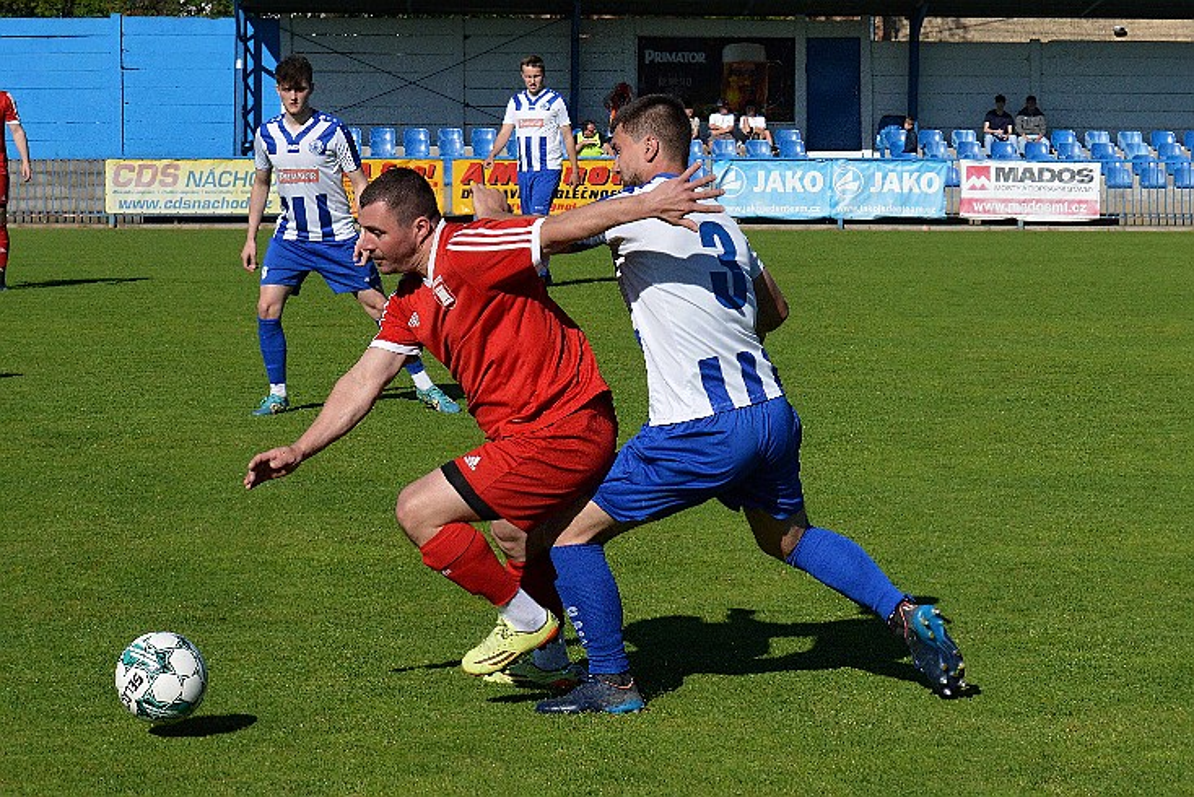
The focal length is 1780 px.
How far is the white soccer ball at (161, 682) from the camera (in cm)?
501.6
